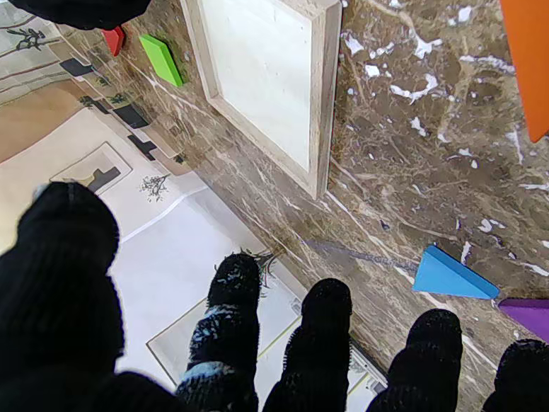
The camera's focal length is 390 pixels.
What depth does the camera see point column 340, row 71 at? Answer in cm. 21.9 cm
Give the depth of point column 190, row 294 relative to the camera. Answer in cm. 54.0 cm
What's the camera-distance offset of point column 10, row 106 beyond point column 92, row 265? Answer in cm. 68.6 cm
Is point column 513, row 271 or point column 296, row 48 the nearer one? Point column 513, row 271
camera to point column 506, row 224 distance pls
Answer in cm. 18.6 cm
